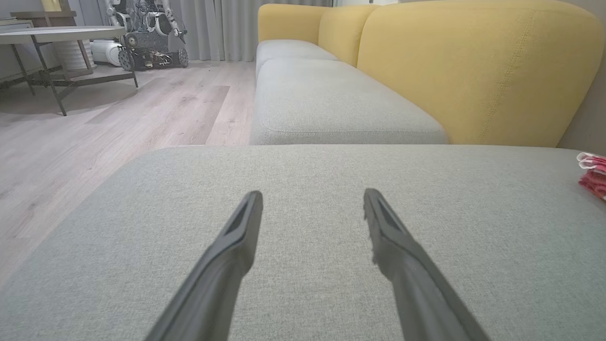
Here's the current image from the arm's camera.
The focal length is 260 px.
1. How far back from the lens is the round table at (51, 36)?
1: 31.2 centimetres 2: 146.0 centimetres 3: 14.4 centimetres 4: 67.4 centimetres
2
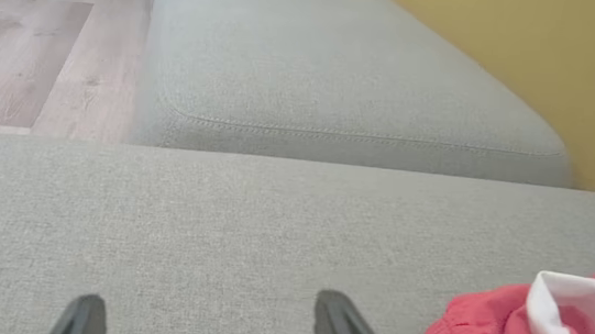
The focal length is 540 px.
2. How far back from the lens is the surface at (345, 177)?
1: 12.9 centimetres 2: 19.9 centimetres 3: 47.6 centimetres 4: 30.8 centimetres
3
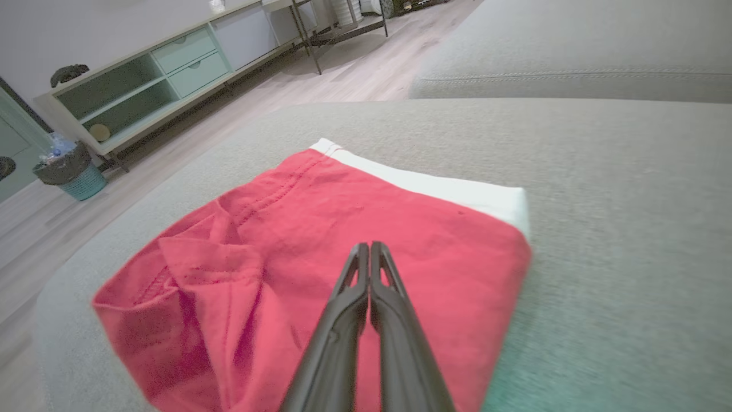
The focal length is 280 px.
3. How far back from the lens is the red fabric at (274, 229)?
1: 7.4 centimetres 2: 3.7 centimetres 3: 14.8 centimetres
3
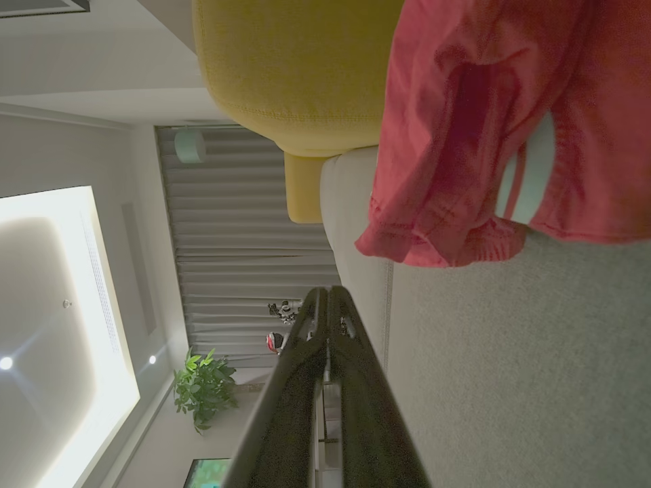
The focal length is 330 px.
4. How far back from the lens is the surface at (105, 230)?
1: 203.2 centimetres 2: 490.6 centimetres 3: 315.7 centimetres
3
